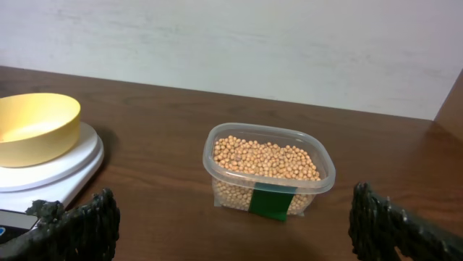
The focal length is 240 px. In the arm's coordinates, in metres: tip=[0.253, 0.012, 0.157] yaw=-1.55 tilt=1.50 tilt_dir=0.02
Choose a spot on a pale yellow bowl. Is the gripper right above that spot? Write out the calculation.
Pale yellow bowl: pixel (39, 115)
Where the gripper would land: below the picture
Gap right in the picture ≈ -0.259 m
Gap up in the picture ≈ 0.222 m
Picture right, in the arm's axes = (cos(yaw), sin(yaw)) = (cos(-1.55), sin(-1.55)) = (0.021, -1.000)
Picture up, in the arm's axes = (-sin(yaw), cos(yaw)) = (1.000, 0.021)
Move = gap right * picture right + gap up * picture up = -0.259 * (0.021, -1.000) + 0.222 * (1.000, 0.021) = (0.217, 0.264) m
Goal = tip + move = (0.253, 0.012) + (0.217, 0.264) = (0.470, 0.276) m
Distance to move = sqrt(0.217^2 + 0.264^2) = 0.342 m
Lined up (within 0.02 m)? 0.342 >= 0.02, so no
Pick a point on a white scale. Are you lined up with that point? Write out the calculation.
White scale: pixel (51, 181)
Where the gripper would land: below the picture
Gap right in the picture ≈ -0.195 m
Gap up in the picture ≈ 0.137 m
Picture right, in the arm's axes = (cos(yaw), sin(yaw)) = (cos(-1.55), sin(-1.55)) = (0.021, -1.000)
Picture up, in the arm's axes = (-sin(yaw), cos(yaw)) = (1.000, 0.021)
Move = gap right * picture right + gap up * picture up = -0.195 * (0.021, -1.000) + 0.137 * (1.000, 0.021) = (0.133, 0.198) m
Goal = tip + move = (0.253, 0.012) + (0.133, 0.198) = (0.386, 0.210) m
Distance to move = sqrt(0.133^2 + 0.198^2) = 0.239 m
Lined up (within 0.02 m)? 0.239 >= 0.02, so no
